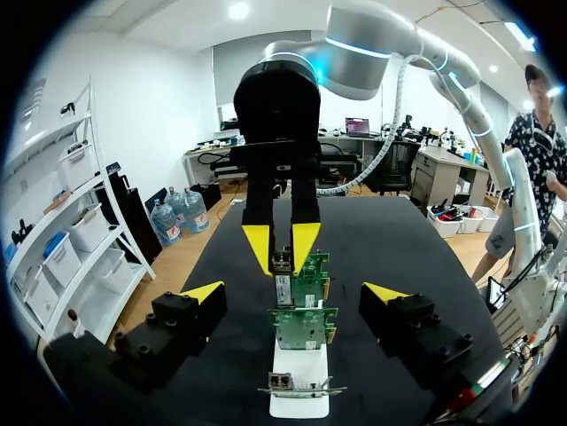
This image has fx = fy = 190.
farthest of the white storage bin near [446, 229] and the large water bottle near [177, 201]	The large water bottle.
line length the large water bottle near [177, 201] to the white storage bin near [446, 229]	281.6 centimetres.
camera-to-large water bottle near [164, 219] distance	157.0 centimetres.
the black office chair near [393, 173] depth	166.0 centimetres.
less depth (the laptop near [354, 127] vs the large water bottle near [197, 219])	The large water bottle.
